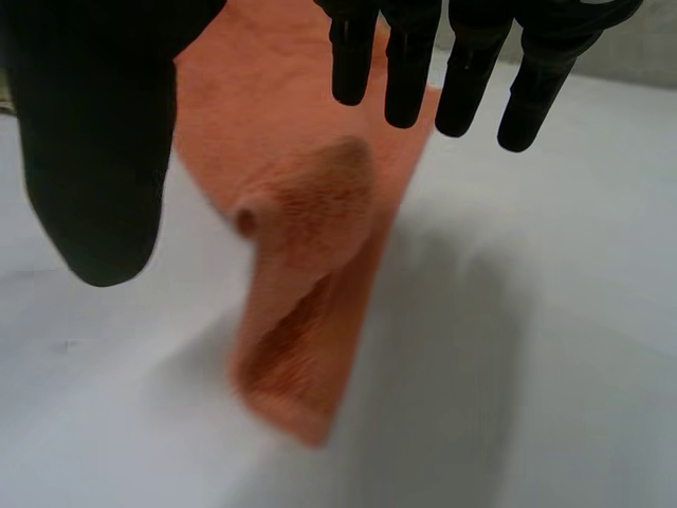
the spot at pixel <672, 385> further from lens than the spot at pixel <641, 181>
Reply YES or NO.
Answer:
NO
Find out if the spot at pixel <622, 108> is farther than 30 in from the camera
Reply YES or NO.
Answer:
NO
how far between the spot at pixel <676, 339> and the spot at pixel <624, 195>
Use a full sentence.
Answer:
The estimated distance from the spot at pixel <624, 195> to the spot at pixel <676, 339> is 4 in.
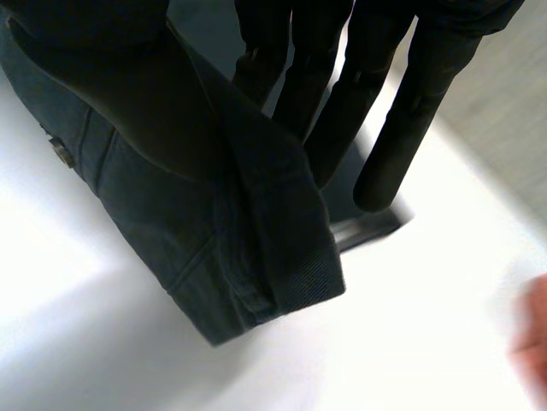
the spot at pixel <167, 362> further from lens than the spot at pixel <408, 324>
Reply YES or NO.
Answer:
NO
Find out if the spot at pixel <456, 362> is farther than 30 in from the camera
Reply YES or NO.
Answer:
NO
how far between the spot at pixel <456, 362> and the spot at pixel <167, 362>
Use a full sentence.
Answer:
The estimated distance from the spot at pixel <167, 362> to the spot at pixel <456, 362> is 10 in.
